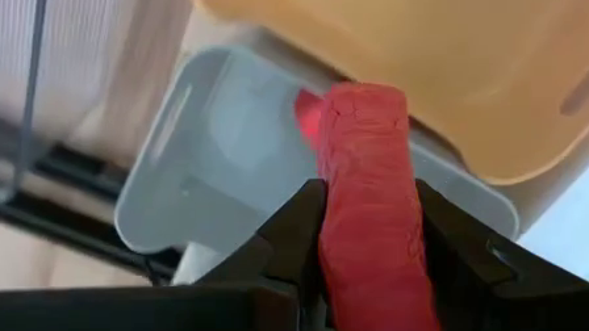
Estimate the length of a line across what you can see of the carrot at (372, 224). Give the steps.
True size ≈ 2.0 cm
Opposite edges: (319, 234), (422, 216)
Apparent size = √((422 - 319)² + (234 - 216)²) = 105 px
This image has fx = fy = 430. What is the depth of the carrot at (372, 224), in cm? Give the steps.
Distance = focal length × true size / apparent size = 430 × 2.0 / 105 = 8.2 cm
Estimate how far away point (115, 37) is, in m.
0.282
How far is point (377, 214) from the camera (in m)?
0.081
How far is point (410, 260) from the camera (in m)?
0.077
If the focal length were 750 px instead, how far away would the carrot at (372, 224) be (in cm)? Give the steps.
Distance = focal length × true size / apparent size = 750 × 2.0 / 105 = 14.3 cm
